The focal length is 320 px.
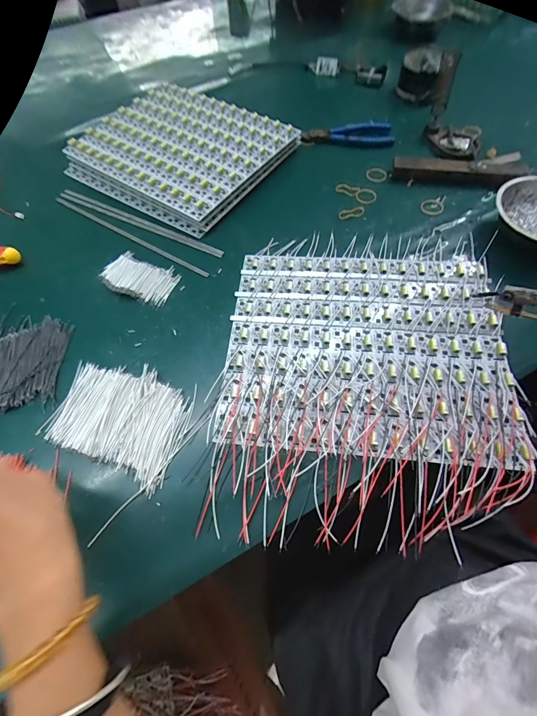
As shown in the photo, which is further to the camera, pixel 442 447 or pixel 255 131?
pixel 255 131

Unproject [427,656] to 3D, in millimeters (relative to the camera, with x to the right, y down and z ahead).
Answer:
(108, 203, 216)

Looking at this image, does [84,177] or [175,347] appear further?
[84,177]

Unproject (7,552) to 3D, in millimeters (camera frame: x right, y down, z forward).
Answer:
(-156, 116, 189)

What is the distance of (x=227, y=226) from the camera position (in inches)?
17.89

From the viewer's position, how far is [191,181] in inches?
18.02

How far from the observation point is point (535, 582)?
0.232 metres

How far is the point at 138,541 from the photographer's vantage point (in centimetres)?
27.0

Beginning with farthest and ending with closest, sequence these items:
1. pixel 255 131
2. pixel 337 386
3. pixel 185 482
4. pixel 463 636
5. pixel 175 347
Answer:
pixel 255 131 → pixel 175 347 → pixel 337 386 → pixel 185 482 → pixel 463 636

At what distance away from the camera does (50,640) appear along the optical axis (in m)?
0.178

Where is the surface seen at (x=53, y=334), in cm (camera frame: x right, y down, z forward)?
(-25.0, -2.7, 36.7)

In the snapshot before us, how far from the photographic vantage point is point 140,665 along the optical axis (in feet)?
1.458

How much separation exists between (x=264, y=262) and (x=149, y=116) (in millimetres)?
377

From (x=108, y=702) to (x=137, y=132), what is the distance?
675 mm

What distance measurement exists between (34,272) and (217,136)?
13.61 inches

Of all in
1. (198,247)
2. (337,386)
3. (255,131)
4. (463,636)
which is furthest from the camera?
(255,131)

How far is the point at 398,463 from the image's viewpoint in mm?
284

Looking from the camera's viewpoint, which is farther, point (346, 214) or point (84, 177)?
point (84, 177)

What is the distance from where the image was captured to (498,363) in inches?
12.81

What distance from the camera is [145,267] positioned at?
1.320 ft

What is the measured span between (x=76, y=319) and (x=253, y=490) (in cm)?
29.1

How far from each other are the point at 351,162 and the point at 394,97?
0.220 meters

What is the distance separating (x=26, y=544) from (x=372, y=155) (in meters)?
0.622
